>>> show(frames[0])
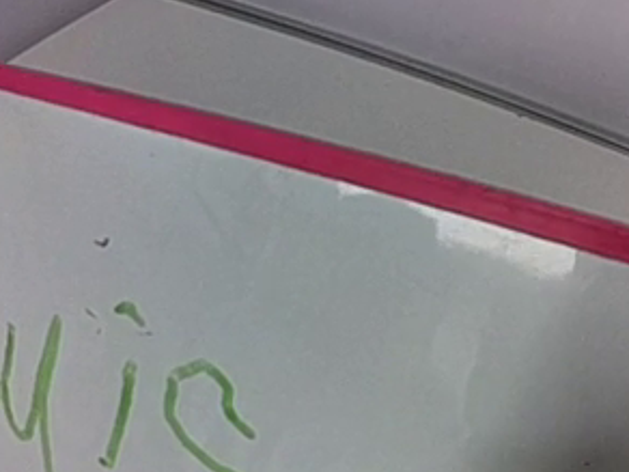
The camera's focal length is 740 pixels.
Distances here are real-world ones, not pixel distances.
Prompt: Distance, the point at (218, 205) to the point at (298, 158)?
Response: 0.8 inches

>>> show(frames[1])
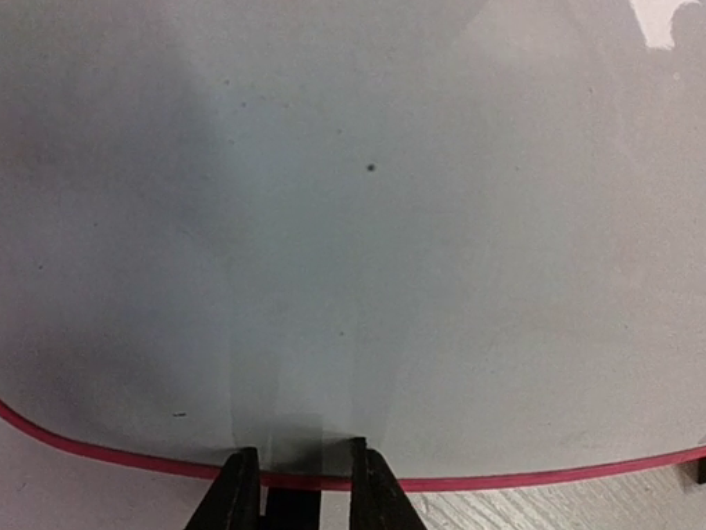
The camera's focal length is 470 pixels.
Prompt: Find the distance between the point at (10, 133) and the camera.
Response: 3.1 inches

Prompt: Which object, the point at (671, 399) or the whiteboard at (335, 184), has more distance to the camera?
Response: the point at (671, 399)

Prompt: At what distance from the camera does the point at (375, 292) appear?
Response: 3.8 inches

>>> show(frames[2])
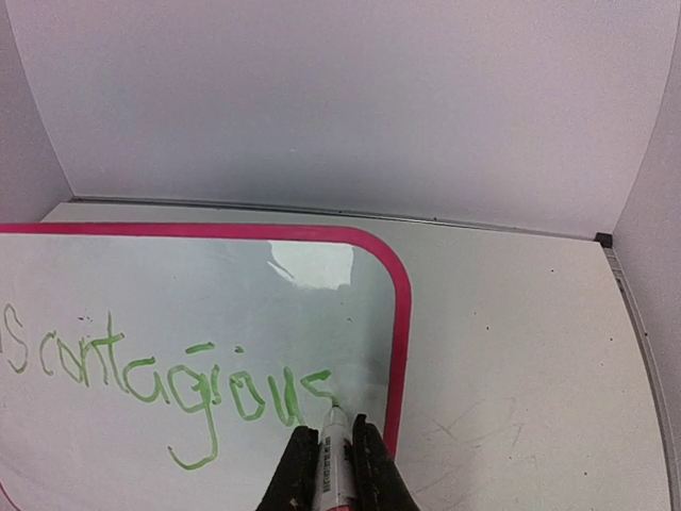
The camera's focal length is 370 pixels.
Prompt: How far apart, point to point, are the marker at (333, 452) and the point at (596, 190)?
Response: 22.6 inches

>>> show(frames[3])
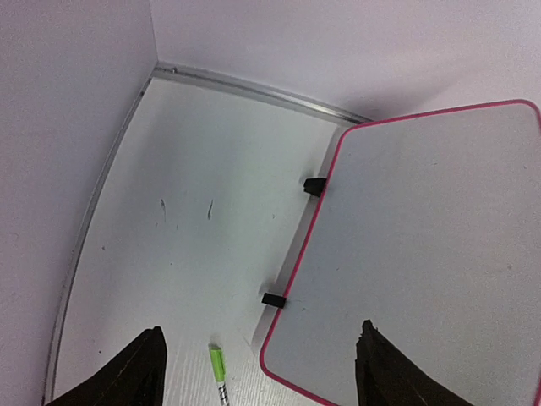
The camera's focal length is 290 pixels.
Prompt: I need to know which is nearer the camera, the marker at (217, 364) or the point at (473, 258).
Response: the point at (473, 258)

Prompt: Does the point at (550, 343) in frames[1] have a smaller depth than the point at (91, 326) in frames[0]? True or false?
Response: true

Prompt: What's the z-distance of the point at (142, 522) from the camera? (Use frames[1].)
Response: 4.5 inches

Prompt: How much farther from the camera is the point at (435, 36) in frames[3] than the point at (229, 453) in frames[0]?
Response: 5.3 inches

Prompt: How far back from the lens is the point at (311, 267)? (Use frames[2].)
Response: 5.3 inches

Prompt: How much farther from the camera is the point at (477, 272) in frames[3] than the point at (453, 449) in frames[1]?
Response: 2.3 inches

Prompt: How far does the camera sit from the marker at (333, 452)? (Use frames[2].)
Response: 3.1 inches

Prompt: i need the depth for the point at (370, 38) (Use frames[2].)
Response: 16.2 inches

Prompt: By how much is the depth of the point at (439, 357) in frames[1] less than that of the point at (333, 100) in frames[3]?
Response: 14.1 inches

